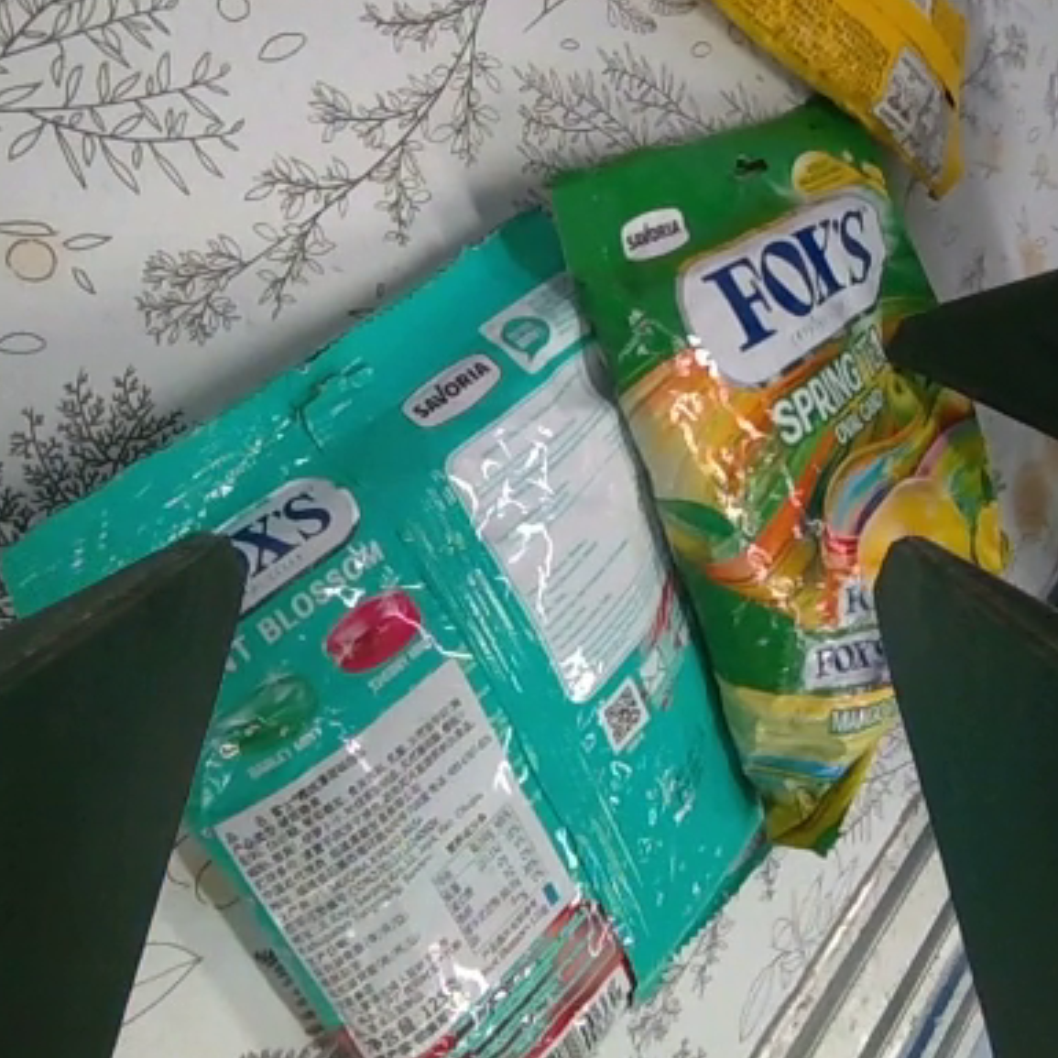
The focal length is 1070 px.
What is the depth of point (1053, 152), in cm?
41.7
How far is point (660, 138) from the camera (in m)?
0.274
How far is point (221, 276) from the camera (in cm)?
19.7
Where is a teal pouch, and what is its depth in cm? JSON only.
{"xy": [474, 795], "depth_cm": 19.7}
